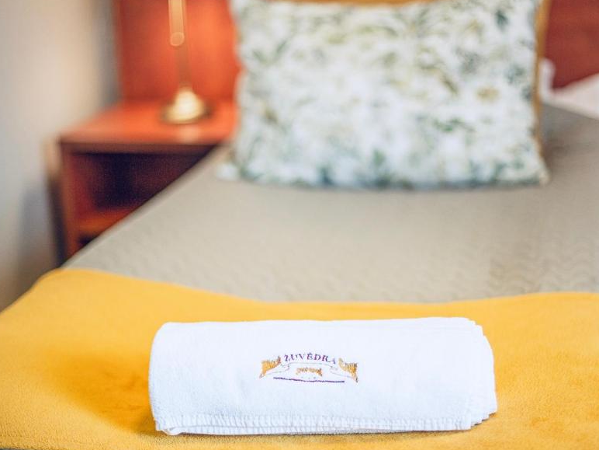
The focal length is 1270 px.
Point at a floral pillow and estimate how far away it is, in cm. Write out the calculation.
Location: (389, 89)
Opposite edges: (237, 97), (532, 85)
Span in pixels = √((532 − 237)² + (97 − 85)²) = 295 px
Physical span ≈ 48.2 cm
Distance = focal length × physical span ÷ span in pixels = 1270 × 48.2 ÷ 295 = 207.5 cm
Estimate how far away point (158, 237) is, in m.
1.88
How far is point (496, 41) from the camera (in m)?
2.05
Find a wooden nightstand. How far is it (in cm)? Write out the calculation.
Location: (127, 163)
Opposite edges: (62, 204), (230, 104)
Span in pixels = √((230 − 62)² + (204 − 104)²) = 196 px
Physical span ≈ 38.0 cm
Distance = focal length × physical span ÷ span in pixels = 1270 × 38.0 ÷ 196 = 246.2 cm
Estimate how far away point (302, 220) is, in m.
1.94
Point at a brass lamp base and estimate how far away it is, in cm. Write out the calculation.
Location: (185, 107)
Opposite edges: (161, 113), (205, 102)
Span in pixels = √((205 − 161)² + (113 − 102)²) = 45 px
Physical span ≈ 8.8 cm
Distance = focal length × physical span ÷ span in pixels = 1270 × 8.8 ÷ 45 = 248.4 cm
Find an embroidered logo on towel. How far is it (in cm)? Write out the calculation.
Location: (309, 369)
Opposite edges: (262, 367), (357, 371)
Span in pixels = √((357 − 262)² + (371 − 367)²) = 95 px
Physical span ≈ 10.9 cm
Distance = focal length × physical span ÷ span in pixels = 1270 × 10.9 ÷ 95 = 145.7 cm
